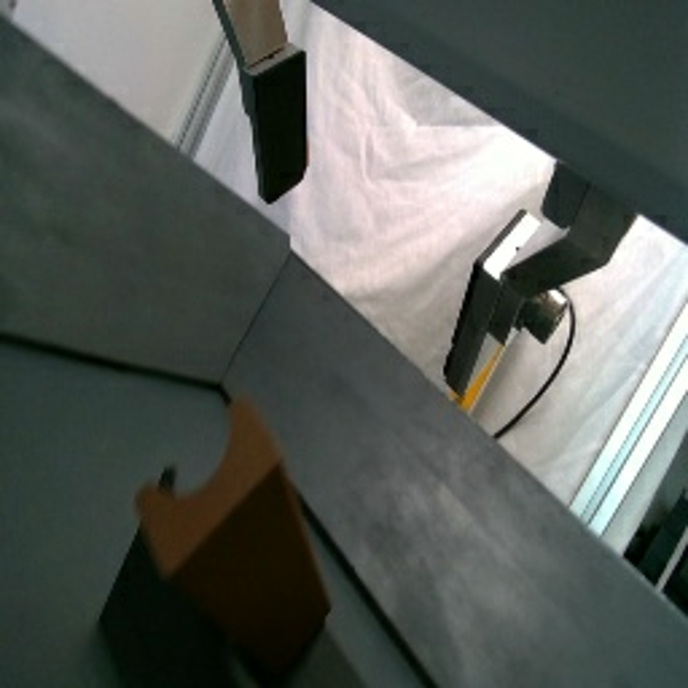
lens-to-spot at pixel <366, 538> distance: 0.405 meters
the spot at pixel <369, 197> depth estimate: 0.705 meters
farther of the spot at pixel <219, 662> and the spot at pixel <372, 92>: the spot at pixel <372, 92>
